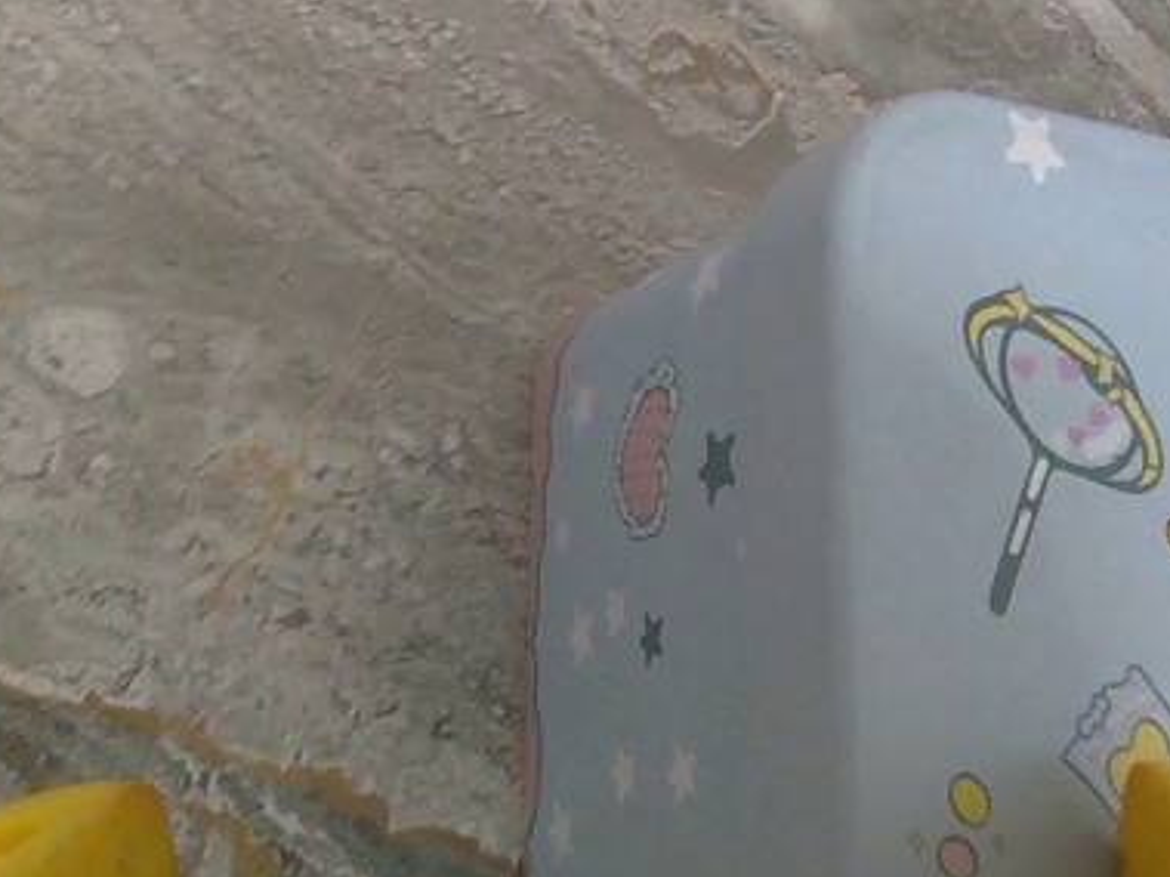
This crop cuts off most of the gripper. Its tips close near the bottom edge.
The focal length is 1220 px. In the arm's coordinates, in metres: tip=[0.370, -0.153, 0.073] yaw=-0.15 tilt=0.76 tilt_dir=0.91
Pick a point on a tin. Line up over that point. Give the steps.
Tin: at (847, 575)
Going straight down, the gripper lands at: (425, 773)
Gap right in the picture ~ 0.011 m
Gap up in the picture ~ 0.020 m
Picture right, in the arm's axes = (cos(yaw), sin(yaw)) = (cos(-0.15), sin(-0.15)) = (0.989, -0.149)
Picture up, in the arm's axes = (-sin(yaw), cos(yaw)) = (0.149, 0.989)
Move = gap right * picture right + gap up * picture up = 0.011 * (0.989, -0.149) + 0.020 * (0.149, 0.989) = (0.014, 0.018) m
New position = tip + move = (0.370, -0.153) + (0.014, 0.018) = (0.384, -0.135) m
Length of the move = sqrt(0.014**2 + 0.018**2) = 0.023 m
Lined up already (within 0.02 m)? 0.023 >= 0.02, so no
